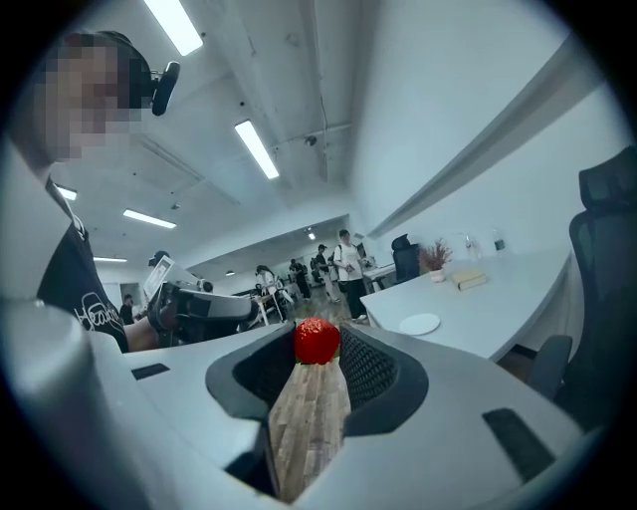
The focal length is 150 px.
Figure out whether point (312,329) or point (356,169) is nearer the camera.
point (312,329)
From this vantage point, how far off is point (318,136)? In meters, please. Leave out the unit.
2.14
Let me know the depth of point (379,137). In meters, please. Leave out the unit.
1.43
